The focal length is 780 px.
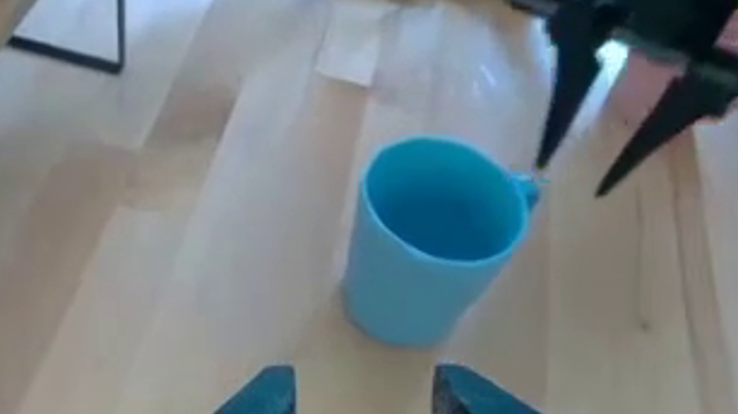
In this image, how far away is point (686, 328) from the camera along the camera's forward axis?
0.527 meters

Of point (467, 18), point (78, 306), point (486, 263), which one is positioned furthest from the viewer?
point (467, 18)

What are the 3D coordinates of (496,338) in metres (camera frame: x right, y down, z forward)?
(0.077, 0.081, 0.487)

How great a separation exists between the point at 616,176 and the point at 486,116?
192mm

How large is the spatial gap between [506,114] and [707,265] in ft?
0.602

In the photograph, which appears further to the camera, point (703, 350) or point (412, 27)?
point (412, 27)

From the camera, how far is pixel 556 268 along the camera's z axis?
0.536 m

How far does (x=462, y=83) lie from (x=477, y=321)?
0.746 feet

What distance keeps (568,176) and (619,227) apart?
0.053 metres

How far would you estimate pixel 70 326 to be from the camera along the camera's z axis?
424 mm

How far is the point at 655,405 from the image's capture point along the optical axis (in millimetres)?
482

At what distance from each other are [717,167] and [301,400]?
0.402 m

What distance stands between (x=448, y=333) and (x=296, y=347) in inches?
3.58

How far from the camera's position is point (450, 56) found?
2.178ft

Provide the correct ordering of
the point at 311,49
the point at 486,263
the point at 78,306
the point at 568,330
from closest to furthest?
1. the point at 486,263
2. the point at 78,306
3. the point at 568,330
4. the point at 311,49

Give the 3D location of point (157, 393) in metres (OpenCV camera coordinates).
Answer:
(-0.116, 0.102, 0.411)

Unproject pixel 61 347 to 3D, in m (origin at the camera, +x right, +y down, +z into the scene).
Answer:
(-0.172, 0.078, 0.415)

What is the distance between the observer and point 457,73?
2.135 ft

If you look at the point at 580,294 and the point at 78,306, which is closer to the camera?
the point at 78,306

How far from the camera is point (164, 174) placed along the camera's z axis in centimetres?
51.3

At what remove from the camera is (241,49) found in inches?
24.06

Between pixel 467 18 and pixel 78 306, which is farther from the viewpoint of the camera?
pixel 467 18

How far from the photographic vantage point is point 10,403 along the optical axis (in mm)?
388
